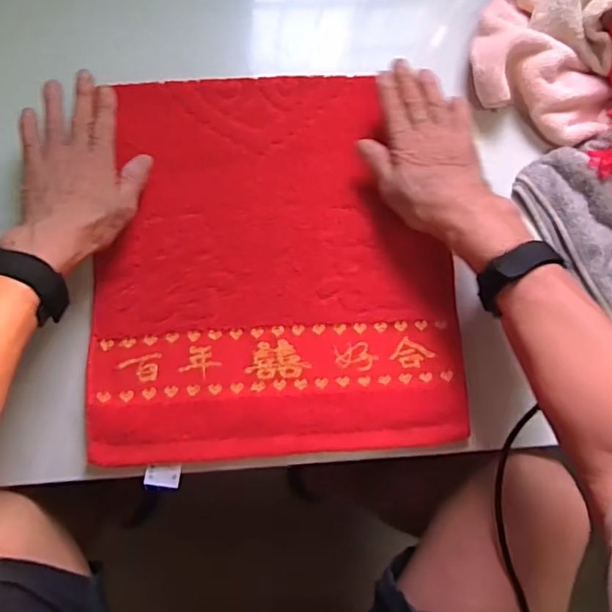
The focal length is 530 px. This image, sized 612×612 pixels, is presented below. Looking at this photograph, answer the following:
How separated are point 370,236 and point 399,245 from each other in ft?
0.097

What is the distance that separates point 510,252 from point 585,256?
0.151m

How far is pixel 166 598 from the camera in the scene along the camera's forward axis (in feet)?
2.865

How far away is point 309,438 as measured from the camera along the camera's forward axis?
47.5 centimetres

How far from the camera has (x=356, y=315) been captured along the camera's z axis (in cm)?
49.4

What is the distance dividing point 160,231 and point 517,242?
0.305 m

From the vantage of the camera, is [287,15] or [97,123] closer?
[97,123]

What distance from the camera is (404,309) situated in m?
0.501

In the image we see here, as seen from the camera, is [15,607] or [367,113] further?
[367,113]

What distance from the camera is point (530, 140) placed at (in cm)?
53.9

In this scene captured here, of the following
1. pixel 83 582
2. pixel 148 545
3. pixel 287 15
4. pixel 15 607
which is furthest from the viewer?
pixel 287 15

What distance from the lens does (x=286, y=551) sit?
911 mm

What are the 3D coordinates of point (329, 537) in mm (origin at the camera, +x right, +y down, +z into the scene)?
(31, 355, 909)

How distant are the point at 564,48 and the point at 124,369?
51.3 centimetres

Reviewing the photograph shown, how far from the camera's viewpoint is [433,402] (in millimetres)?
494

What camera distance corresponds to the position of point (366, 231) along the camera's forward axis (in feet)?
1.642

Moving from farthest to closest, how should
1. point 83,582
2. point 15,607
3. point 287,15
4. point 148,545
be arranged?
1. point 287,15
2. point 148,545
3. point 83,582
4. point 15,607

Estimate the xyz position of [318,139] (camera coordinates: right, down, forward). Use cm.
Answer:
(1.1, -16.8, 50.3)

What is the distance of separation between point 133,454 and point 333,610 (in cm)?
58.6

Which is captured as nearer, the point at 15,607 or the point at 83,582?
the point at 15,607

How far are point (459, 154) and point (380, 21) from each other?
138.3 cm

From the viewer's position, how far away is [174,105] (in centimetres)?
48.9

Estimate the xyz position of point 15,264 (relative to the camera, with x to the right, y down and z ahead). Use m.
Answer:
(-0.211, -0.032, 0.363)
